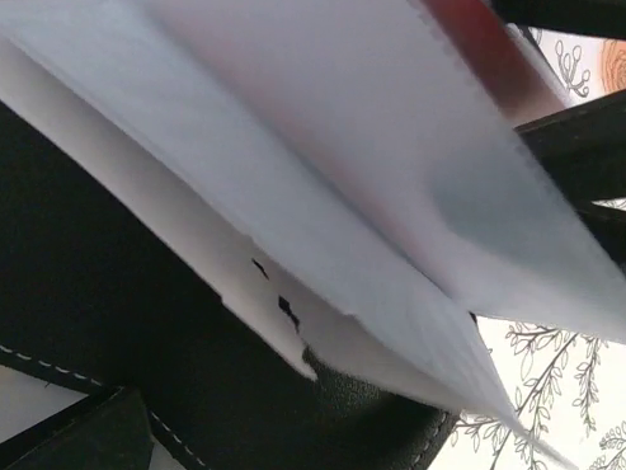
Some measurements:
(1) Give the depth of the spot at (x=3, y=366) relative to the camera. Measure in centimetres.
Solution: Around 9.7 centimetres.
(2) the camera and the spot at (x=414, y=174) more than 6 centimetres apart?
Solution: Yep.
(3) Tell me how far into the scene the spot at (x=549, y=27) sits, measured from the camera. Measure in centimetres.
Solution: Around 12.2 centimetres.
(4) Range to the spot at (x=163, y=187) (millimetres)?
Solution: Around 103 millimetres.
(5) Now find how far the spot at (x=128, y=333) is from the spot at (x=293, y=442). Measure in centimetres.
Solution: Around 4.1 centimetres.
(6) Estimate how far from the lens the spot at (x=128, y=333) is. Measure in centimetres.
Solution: Around 10.5 centimetres.
